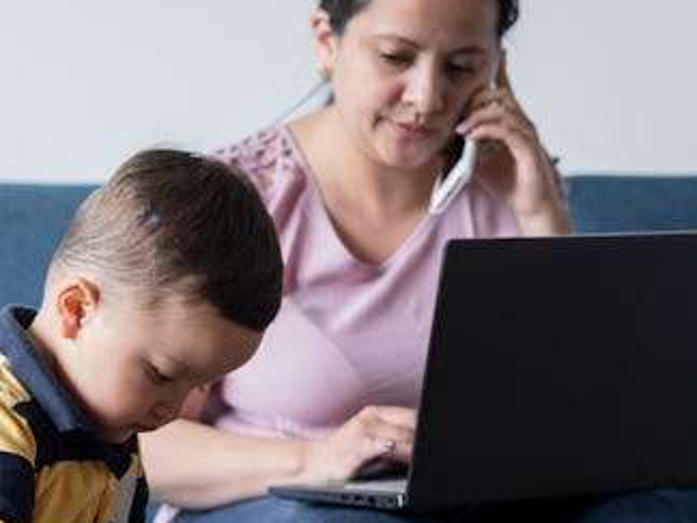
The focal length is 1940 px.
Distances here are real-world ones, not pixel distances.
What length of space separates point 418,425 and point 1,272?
845 mm

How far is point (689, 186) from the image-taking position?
101 inches

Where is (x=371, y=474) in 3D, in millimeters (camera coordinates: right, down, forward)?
(21, 200, 1832)

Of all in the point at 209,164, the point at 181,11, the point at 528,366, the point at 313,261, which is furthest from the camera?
the point at 181,11

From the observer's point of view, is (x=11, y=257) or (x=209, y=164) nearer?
(x=209, y=164)

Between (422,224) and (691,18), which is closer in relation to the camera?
(422,224)

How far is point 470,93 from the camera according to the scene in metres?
2.06

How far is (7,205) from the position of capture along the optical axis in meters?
2.38

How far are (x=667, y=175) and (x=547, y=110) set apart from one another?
0.21 meters

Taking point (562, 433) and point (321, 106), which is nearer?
point (562, 433)

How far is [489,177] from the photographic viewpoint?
6.96ft

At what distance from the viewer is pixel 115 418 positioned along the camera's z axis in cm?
144

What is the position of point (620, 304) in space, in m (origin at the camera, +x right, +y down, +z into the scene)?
(0.24, 0.04, 1.76)

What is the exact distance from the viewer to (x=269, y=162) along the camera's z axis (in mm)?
2085

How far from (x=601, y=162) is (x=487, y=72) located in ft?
2.56

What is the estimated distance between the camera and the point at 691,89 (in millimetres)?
2841

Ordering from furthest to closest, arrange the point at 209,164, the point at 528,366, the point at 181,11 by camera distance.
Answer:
the point at 181,11, the point at 528,366, the point at 209,164

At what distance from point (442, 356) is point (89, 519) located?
1.14ft

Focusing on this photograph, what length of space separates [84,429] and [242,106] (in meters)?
1.31

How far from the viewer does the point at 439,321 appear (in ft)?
5.39

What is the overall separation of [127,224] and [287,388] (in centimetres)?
61

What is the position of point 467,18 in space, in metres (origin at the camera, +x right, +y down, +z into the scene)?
(0.12, -0.25, 2.00)

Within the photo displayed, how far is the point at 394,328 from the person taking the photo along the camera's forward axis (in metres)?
2.03
